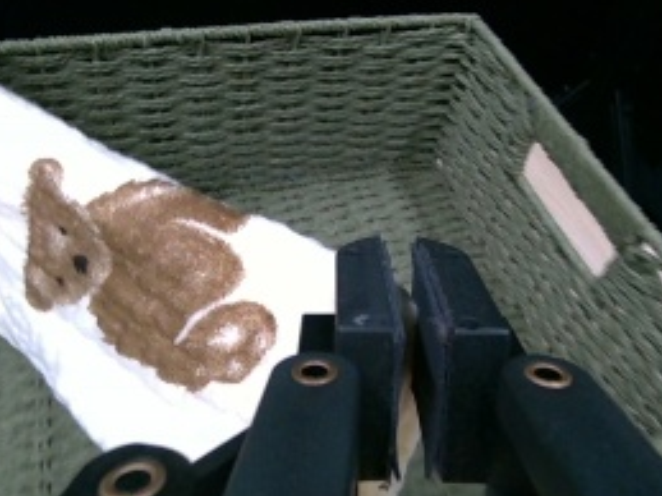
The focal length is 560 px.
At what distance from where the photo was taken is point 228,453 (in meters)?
0.07

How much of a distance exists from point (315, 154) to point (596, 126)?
1089mm

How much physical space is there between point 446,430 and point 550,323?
0.25 m

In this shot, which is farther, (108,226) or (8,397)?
(8,397)

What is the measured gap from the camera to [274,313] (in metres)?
0.12

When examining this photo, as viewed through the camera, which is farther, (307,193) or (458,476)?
(307,193)

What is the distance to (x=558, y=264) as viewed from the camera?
0.29m

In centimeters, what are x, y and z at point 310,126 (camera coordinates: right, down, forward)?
(-1.3, -7.7, 35.2)

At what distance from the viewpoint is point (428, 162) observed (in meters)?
0.41

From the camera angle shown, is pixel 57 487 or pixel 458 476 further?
pixel 57 487

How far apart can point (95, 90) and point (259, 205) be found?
0.394 feet

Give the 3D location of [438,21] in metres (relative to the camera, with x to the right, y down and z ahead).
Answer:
(0.064, -0.134, 0.326)

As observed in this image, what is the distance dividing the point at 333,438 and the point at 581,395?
0.03 meters

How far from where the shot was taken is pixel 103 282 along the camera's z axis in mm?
150

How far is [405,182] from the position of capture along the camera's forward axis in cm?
39.6

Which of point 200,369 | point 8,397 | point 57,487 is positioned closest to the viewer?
point 200,369

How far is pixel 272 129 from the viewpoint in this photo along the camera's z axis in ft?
1.13

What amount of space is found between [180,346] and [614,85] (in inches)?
50.82

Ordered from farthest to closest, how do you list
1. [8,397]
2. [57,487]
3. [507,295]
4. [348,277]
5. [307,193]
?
[307,193] > [507,295] > [8,397] > [57,487] > [348,277]

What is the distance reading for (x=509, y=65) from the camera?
0.990 ft

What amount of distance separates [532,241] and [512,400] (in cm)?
26.1

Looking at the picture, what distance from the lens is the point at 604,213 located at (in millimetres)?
248

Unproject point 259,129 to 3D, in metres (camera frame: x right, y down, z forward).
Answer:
(-0.044, -0.073, 0.342)
